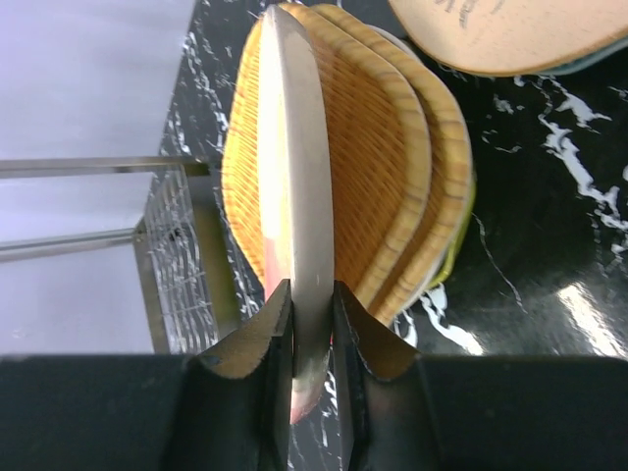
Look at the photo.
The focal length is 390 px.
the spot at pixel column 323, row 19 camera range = 0.210 meters
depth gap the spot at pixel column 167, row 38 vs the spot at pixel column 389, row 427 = 0.519 meters
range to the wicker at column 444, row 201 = 0.181 meters
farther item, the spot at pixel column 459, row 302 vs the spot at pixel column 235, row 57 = the spot at pixel column 235, row 57
